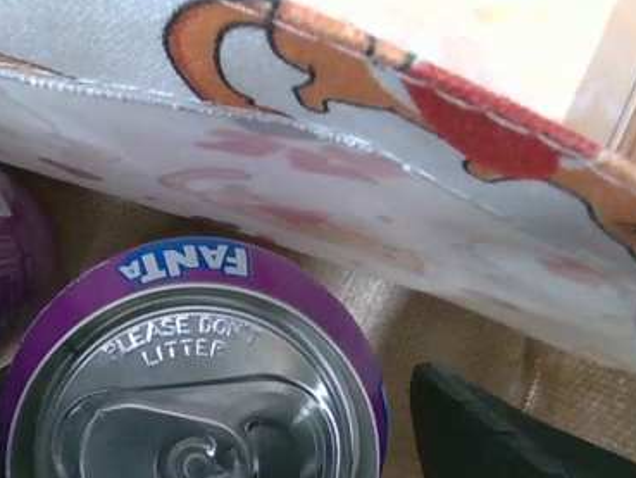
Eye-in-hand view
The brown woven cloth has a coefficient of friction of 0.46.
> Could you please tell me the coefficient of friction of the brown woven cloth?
The brown woven cloth has a coefficient of friction of 0.46.
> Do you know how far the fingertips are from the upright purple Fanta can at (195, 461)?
5.4 cm
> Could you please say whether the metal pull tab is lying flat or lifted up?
Lying flat
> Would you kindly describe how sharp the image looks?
Somewhat soft and slightly blurry
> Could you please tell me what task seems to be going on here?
Reaching for a drink can
